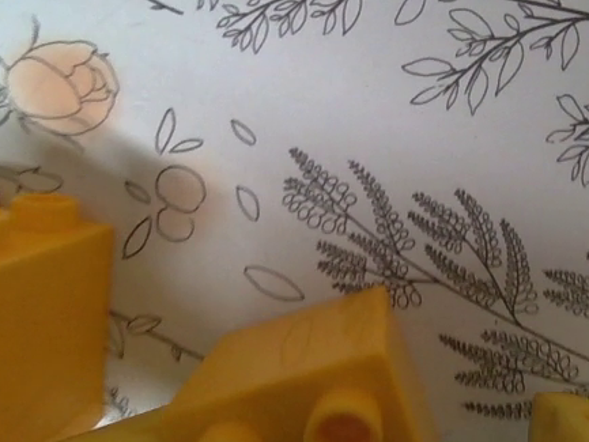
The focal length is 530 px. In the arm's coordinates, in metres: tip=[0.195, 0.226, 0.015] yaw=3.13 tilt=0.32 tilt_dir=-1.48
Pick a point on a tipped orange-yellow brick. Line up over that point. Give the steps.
Tipped orange-yellow brick: pixel (302, 414)
Where the gripper would land: (379, 419)
Error right in the image ≈ -0.009 m
Error up in the image ≈ 0.014 m
Image right, in the arm's axes = (cos(yaw), sin(yaw)) = (cos(3.13), sin(3.13)) = (-1.000, 0.012)
Image up, in the arm's axes = (-sin(yaw), cos(yaw)) = (-0.012, -1.000)
Move = error right * image right + error up * image up = -0.009 * (-1.000, 0.012) + 0.014 * (-0.012, -1.000) = (0.009, -0.014) m
Target = tip + move = (0.195, 0.226) + (0.009, -0.014) = (0.204, 0.212) m
Length of the move = sqrt(0.009^2 + (-0.014)^2) = 0.017 m
Lined up before the move (within 0.02 m)? 0.017 < 0.02, so yes
